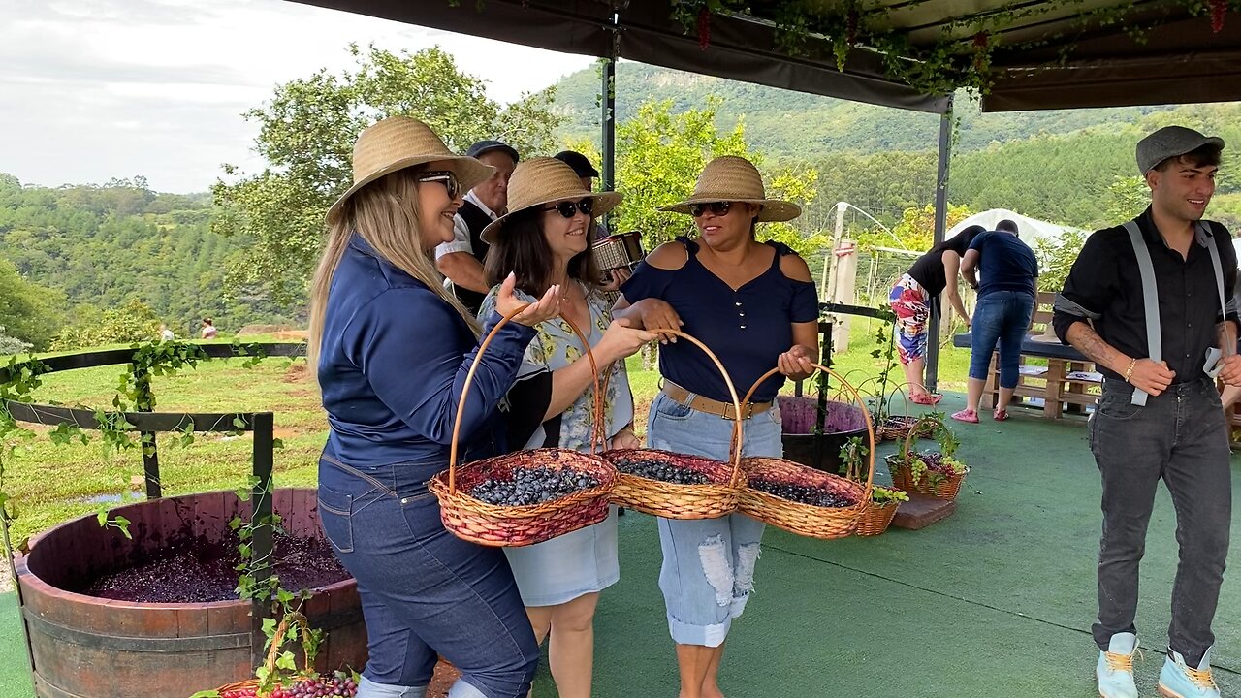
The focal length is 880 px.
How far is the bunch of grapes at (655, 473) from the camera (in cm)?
214.5
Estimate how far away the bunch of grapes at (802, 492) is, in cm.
221.1
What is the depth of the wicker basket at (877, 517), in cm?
388.5
